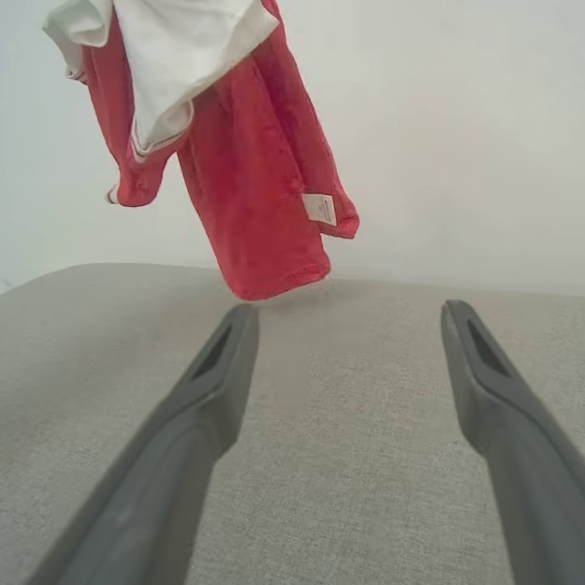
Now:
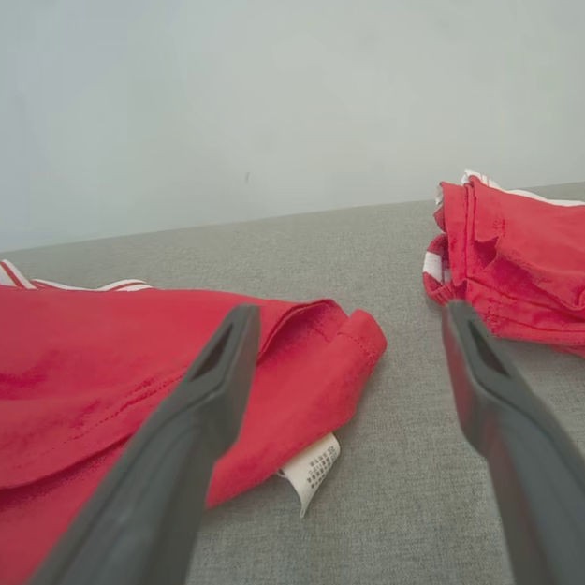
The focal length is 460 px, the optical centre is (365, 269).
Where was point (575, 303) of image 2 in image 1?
out of view
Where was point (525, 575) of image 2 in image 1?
on the gripper
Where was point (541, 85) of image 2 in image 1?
out of view
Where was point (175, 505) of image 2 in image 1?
on the gripper
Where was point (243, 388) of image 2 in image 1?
on the gripper
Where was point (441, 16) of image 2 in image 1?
out of view
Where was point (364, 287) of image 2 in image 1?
out of view
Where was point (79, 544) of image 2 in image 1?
on the gripper
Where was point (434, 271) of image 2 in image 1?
out of view
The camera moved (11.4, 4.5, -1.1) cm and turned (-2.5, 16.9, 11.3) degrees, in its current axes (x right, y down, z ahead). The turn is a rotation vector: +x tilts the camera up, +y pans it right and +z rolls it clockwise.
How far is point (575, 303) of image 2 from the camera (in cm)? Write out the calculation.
Match in image 1: out of view, so can't triangulate
Depth ≈ 22.9 cm
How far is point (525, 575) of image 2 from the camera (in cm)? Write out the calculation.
Match in image 1: it moves with the camera, so can't triangulate
Depth ≈ 6.5 cm
